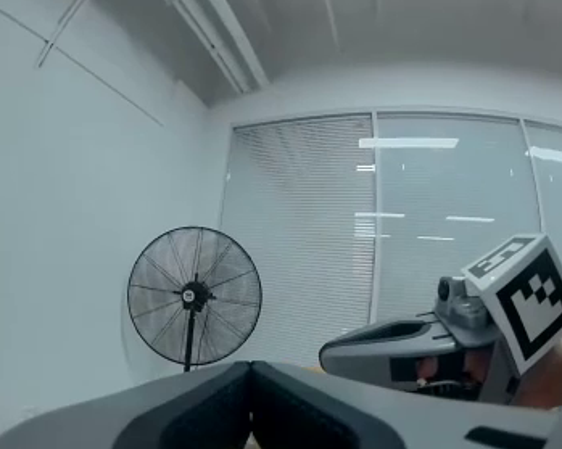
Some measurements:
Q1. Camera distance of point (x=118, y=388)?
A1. 1.15 m

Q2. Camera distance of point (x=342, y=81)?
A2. 1.89 m

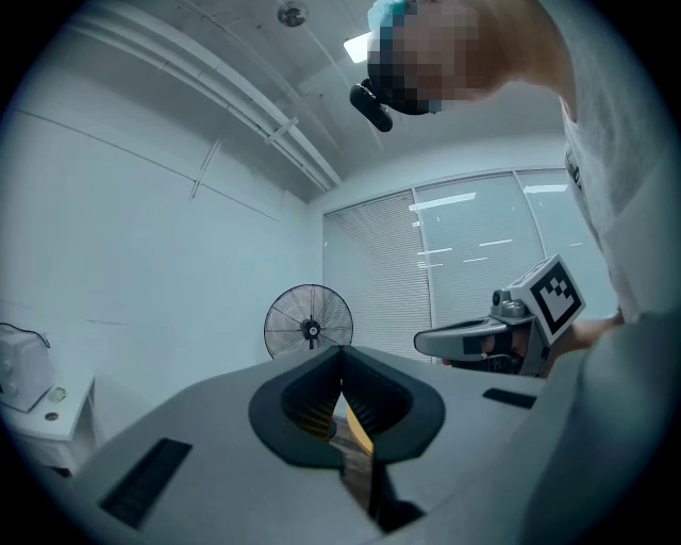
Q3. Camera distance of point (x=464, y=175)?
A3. 1.31 m

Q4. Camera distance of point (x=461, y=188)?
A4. 1.34 m

